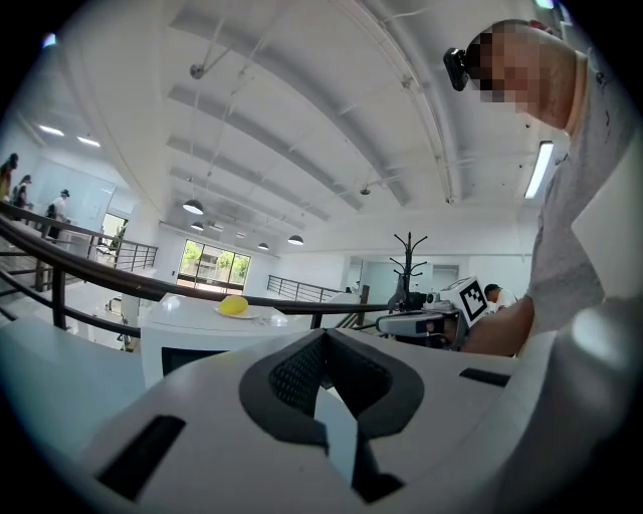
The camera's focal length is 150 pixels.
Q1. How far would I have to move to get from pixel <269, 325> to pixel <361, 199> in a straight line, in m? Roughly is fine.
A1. 4.5 meters

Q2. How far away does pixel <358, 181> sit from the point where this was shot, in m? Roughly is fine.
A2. 3.6 meters

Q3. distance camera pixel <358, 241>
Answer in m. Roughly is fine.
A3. 4.8 meters

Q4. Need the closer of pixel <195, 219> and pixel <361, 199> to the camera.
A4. Pixel <361, 199>

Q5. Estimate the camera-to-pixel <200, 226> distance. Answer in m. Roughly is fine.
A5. 5.0 meters

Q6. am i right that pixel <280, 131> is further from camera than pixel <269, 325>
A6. Yes

